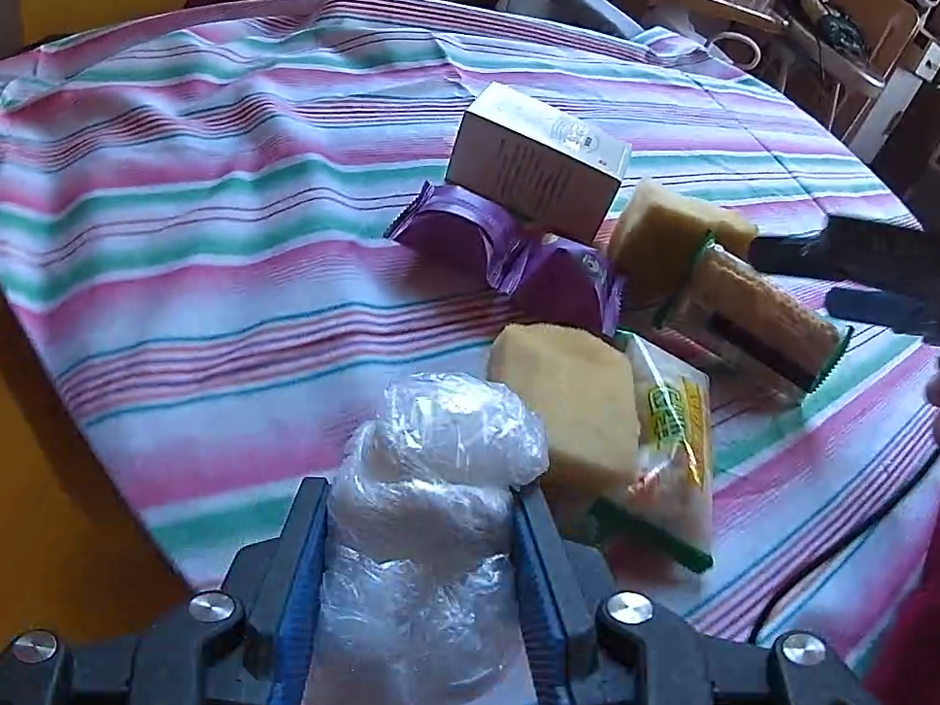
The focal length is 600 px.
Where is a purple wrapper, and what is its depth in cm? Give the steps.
Location: (563, 282)
Edges: (405, 209), (619, 308)
Span in pixels = sqrt((619 - 405)^2 + (308 - 209)^2) = 236 px
Real span: about 11.5 cm
Distance = focal length * real span / span in pixels = 600 * 11.5 / 236 = 29.2 cm
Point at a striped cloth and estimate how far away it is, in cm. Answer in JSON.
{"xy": [180, 193], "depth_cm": 29.1}
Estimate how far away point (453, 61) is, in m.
0.44
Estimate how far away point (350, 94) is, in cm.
38.0
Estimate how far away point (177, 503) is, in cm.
19.0
